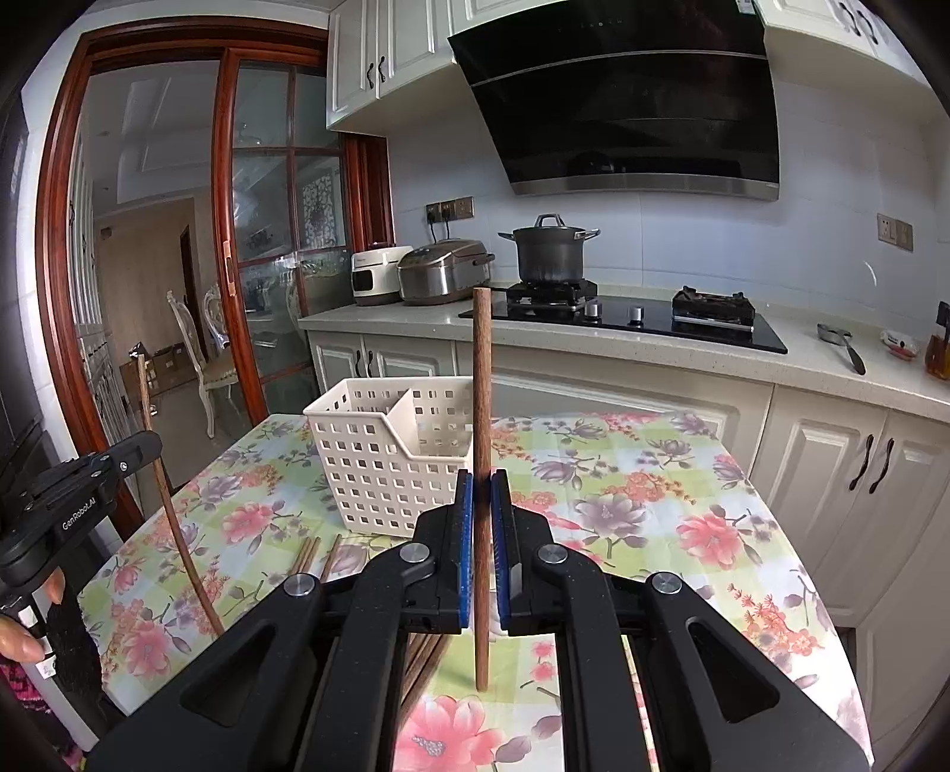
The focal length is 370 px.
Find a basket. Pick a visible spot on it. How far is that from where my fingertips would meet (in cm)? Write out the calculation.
Where the fingertips would meet: pixel (480, 493), depth ≈ 12.9 cm
Basket: pixel (391, 464), depth ≈ 31.0 cm
Ahead = object depth - fingertip depth = 31.0 - 12.9 = 18.1 cm
Right of the fingertips ≈ -7.6 cm
Down from the fingertips ≈ 2.6 cm
Straight-line distance = √(ahead² + right² + down²) = √(18.1² + (-7.6)² + 2.6²) = 19.8 cm
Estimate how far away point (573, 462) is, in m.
0.461
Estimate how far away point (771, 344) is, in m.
0.557
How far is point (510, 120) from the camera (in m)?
0.925
